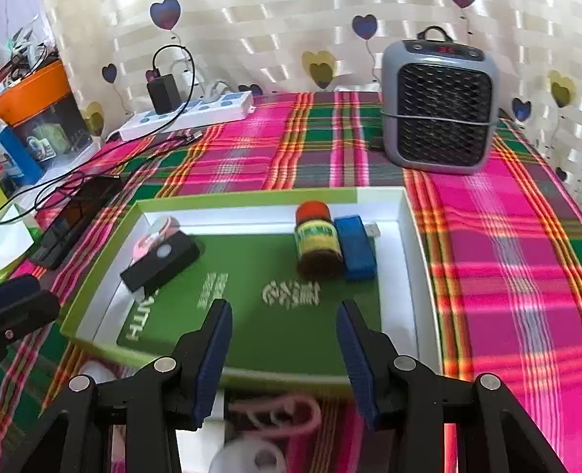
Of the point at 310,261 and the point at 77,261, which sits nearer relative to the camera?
the point at 310,261

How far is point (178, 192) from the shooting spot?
31.2cm

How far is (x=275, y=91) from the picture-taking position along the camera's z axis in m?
0.50

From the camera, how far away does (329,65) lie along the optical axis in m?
0.45

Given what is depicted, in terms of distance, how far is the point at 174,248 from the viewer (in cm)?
21.8

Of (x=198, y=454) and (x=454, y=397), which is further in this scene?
(x=198, y=454)

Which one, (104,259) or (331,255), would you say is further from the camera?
(104,259)

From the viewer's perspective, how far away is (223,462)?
0.363 ft

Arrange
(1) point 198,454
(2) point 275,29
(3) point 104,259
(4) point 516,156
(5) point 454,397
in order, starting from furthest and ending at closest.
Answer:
(2) point 275,29 > (4) point 516,156 > (3) point 104,259 > (1) point 198,454 > (5) point 454,397

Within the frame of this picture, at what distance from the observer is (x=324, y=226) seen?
0.20 m

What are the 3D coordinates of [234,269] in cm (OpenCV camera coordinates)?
(-4.3, 2.5, 22.3)

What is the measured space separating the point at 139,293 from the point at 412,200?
0.794 ft

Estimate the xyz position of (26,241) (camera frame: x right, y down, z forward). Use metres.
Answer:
(-0.339, 0.008, 0.269)

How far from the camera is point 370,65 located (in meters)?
0.43

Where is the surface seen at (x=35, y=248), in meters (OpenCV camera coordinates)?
(-0.321, 0.017, 0.273)

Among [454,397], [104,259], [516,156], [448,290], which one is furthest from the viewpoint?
[516,156]

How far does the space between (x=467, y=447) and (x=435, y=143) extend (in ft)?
0.85

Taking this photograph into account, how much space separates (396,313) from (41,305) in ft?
0.69

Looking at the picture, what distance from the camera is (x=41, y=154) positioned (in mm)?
450

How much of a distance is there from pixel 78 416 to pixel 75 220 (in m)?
0.34

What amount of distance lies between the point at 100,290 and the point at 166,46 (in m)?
0.47

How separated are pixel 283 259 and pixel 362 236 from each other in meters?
0.06

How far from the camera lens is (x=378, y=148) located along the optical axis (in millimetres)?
322
